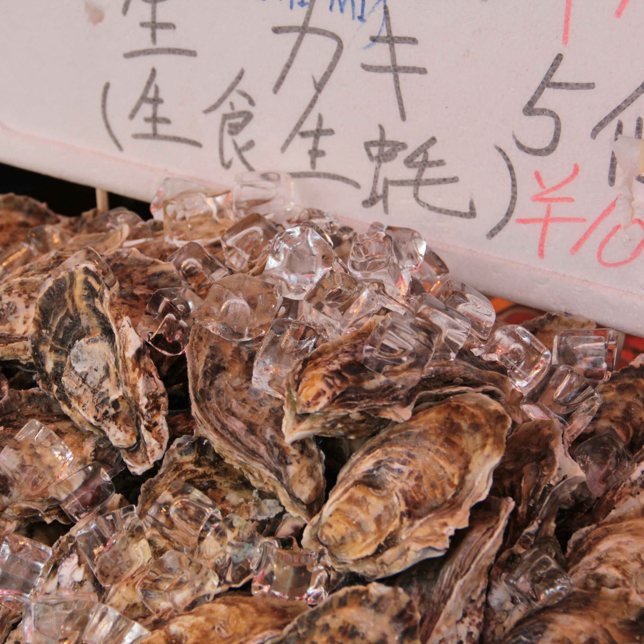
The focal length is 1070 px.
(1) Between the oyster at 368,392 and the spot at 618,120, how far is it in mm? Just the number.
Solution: 182
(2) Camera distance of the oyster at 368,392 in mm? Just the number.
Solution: 421
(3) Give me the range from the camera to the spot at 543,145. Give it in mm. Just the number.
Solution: 510
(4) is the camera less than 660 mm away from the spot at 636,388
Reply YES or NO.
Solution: YES.
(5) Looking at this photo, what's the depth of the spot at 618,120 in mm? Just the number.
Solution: 488
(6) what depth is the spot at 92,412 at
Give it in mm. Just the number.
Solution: 463
